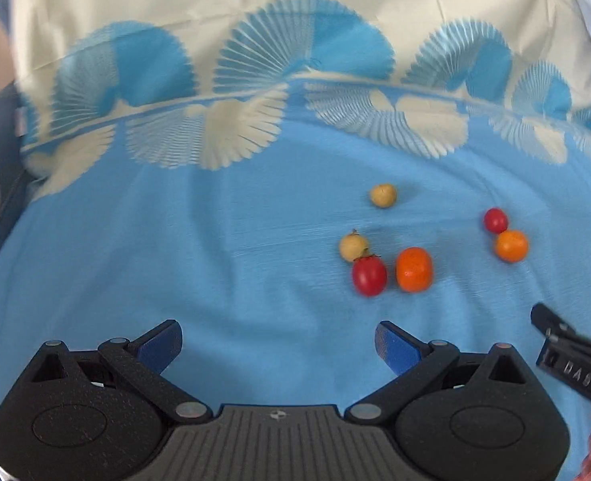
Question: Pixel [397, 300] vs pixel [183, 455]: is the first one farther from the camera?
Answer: yes

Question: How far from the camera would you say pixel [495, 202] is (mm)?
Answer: approx. 304 mm

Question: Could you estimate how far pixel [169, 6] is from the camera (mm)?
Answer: approx. 297 mm

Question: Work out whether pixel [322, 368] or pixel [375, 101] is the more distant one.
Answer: pixel [375, 101]

